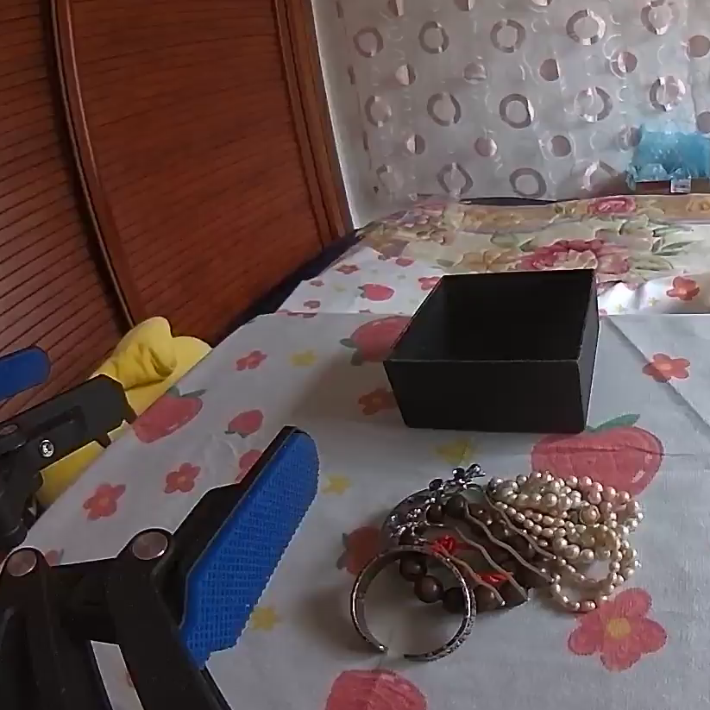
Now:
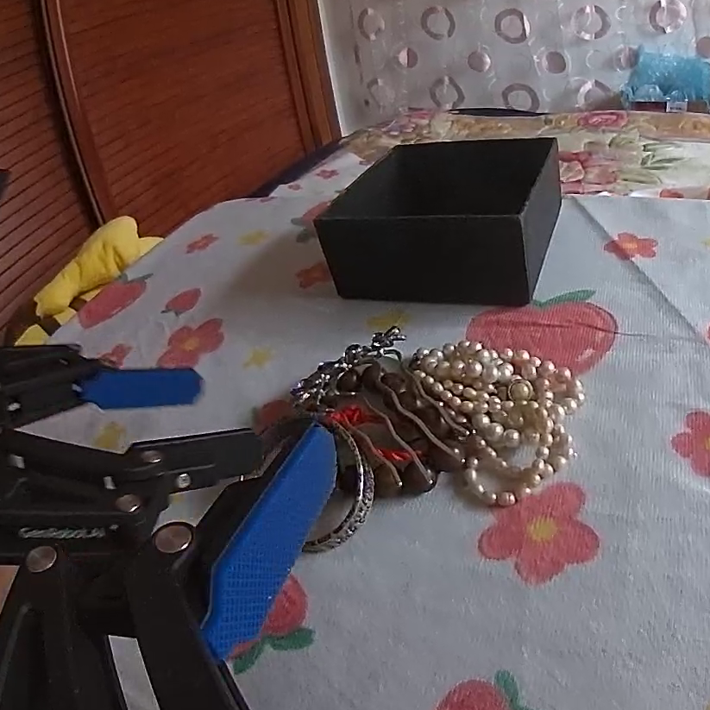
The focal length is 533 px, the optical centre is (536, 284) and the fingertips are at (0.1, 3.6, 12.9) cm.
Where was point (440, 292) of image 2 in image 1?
[502, 423]
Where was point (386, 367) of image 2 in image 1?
[470, 499]
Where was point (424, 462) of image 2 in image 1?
[517, 581]
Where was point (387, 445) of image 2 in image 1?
[484, 570]
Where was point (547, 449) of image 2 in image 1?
[618, 563]
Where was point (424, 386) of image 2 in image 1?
[508, 517]
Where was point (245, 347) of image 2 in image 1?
[321, 473]
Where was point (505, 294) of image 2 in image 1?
[561, 423]
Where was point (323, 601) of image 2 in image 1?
[440, 700]
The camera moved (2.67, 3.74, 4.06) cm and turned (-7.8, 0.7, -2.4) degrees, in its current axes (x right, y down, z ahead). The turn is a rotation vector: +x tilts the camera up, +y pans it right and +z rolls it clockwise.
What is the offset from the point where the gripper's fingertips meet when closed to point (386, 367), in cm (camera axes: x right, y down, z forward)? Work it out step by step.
Same point in image 1: (470, 499)
Lens distortion: noticeable, but triangulation still works here
Without the rotation = (470, 499) rotated by (7.8, -0.7, 2.4) degrees = (459, 416)
Parallax in x = 459 − 386 = 73 px
Pixels from centre = 459 − 536 = -77 px
Depth = (focal length × move right − pixels from centre × move ahead) ÷ parallax = (533 × 2.67 − (-77) × 4.06) ÷ 73 = (1423.11 − (-312.62)) ÷ 73 = 1735.73 ÷ 73 = 23.8 cm
Right of the camera ≈ -6.9 cm
Down from the camera ≈ 3.8 cm
Offset = (right, down, depth) − fingertips = (-6.9, 3.8, 23.8) − (0.1, 3.6, 12.9) = (-7.0, 0.2, 10.9) cm
Would the fingertips close on that exact spot? no
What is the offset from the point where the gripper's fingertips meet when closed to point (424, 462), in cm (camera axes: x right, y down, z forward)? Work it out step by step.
Same point in image 1: (517, 581)
Lens distortion: noticeable, but triangulation still works here
Without the rotation = (517, 581) rotated by (7.8, -0.7, 2.4) degrees = (502, 491)
Parallax in x = 502 − 424 = 78 px
Pixels from centre = 502 − 536 = -34 px
Depth = (focal length × move right − pixels from centre × move ahead) ÷ parallax = (533 × 2.67 − (-34) × 4.06) ÷ 78 = (1423.11 − (-138.04)) ÷ 78 = 1561.15 ÷ 78 = 20.0 cm
Right of the camera ≈ -4.4 cm
Down from the camera ≈ 7.1 cm
Offset = (right, down, depth) − fingertips = (-4.4, 7.1, 20.0) − (0.1, 3.6, 12.9) = (-4.5, 3.5, 7.1) cm
Would the fingertips close on that exact spot? no
